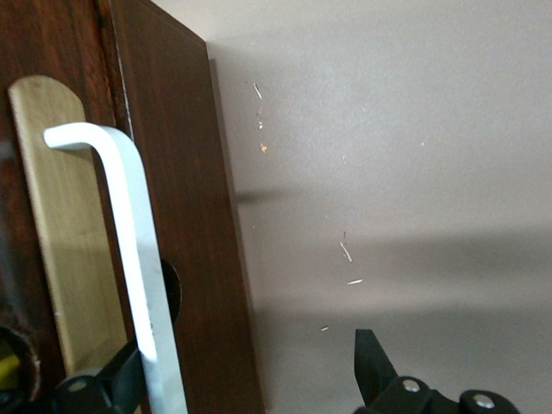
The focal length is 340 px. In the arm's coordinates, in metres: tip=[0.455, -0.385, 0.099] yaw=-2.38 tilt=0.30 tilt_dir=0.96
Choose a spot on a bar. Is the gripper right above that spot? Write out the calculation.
Bar: pixel (137, 260)
Spot straight below the gripper: (305, 269)
Error right in the image ≈ -0.027 m
Error up in the image ≈ 0.051 m
Image right, in the arm's axes = (cos(yaw), sin(yaw)) = (cos(-2.38), sin(-2.38)) = (-0.724, -0.690)
Image up, in the arm's axes = (-sin(yaw), cos(yaw)) = (0.690, -0.724)
Move = error right × image right + error up × image up = -0.027 × (-0.724, -0.690) + 0.051 × (0.690, -0.724) = (0.055, -0.018) m
Goal = tip + move = (0.455, -0.385) + (0.055, -0.018) = (0.510, -0.403) m
Length of the move = √(0.055² + (-0.018)²) = 0.058 m
Lined up (within 0.02 m)? 0.058 ≥ 0.02, so no
